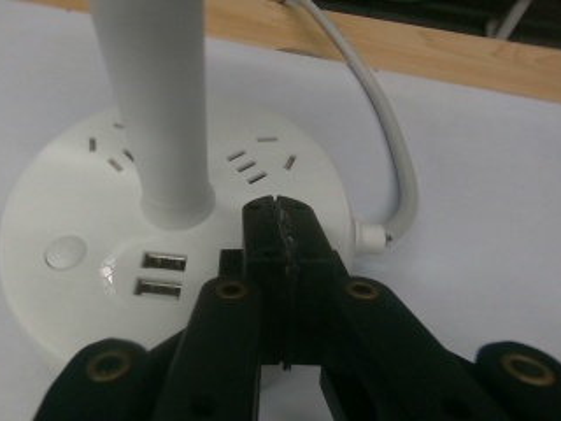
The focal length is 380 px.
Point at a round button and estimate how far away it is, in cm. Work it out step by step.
Pixel: (65, 255)
Opposite edges: (45, 262), (84, 242)
Span in the image = sqrt((84 - 45)^2 + (262 - 242)^2) = 44 px
Physical span: about 1.3 cm
Depth = focal length * physical span / span in the image = 380 * 1.3 / 44 = 11.2 cm
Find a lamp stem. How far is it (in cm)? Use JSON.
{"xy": [156, 106], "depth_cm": 8.5}
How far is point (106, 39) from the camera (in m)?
0.075
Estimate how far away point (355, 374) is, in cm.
6.4
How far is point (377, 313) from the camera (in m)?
0.066
